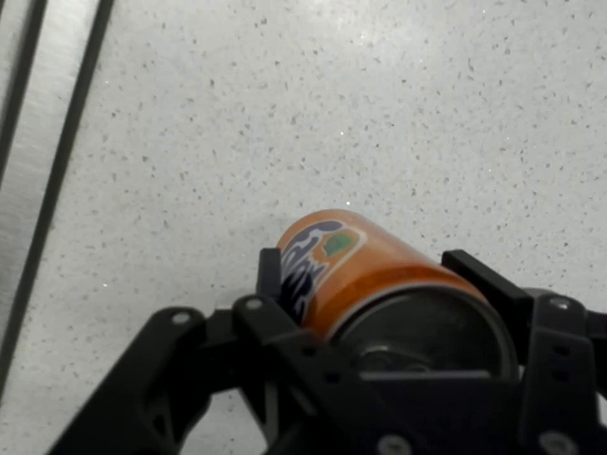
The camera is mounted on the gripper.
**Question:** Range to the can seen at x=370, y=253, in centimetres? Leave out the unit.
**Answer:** 13.3

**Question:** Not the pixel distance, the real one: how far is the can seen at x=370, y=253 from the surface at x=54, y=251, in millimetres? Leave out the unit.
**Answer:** 182

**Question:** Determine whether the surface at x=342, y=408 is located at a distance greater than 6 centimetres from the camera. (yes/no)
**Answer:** yes

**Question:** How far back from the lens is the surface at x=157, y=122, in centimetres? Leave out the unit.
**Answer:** 24.0

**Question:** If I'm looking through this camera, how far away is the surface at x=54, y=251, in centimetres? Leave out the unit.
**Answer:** 23.7

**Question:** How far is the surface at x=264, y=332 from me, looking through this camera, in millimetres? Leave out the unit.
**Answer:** 108

